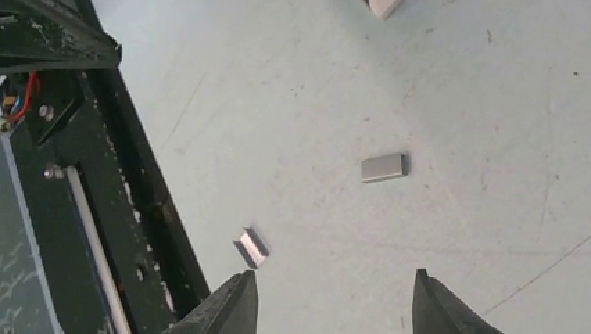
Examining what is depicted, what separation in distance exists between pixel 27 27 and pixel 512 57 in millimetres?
231

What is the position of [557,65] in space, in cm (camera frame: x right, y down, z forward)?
(13.4, -5.2, 30.3)

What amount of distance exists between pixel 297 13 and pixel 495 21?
0.467 ft

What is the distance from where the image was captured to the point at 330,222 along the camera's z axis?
365 mm

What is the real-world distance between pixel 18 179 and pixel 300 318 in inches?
13.61

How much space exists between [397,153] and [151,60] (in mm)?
247

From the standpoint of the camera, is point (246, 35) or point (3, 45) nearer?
point (3, 45)

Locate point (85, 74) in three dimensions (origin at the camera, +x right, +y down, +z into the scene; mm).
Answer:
(-184, -81, 552)

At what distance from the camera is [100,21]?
0.56 m

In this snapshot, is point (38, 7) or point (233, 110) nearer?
point (38, 7)

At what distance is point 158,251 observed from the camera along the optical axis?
454mm

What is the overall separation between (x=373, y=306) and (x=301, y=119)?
0.434ft

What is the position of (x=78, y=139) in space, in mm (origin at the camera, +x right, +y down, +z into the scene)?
(-187, -23, 538)

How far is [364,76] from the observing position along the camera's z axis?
373 millimetres

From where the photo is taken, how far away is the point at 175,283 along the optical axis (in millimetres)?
438

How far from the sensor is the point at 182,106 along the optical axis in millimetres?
469

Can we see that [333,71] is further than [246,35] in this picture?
No

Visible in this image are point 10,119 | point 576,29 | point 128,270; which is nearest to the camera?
point 576,29

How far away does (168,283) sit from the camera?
43.7 centimetres

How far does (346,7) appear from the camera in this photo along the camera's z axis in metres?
0.39

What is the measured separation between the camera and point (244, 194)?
41.2cm

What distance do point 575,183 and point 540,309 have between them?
64 millimetres

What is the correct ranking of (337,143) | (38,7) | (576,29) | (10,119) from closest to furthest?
(38,7), (576,29), (337,143), (10,119)
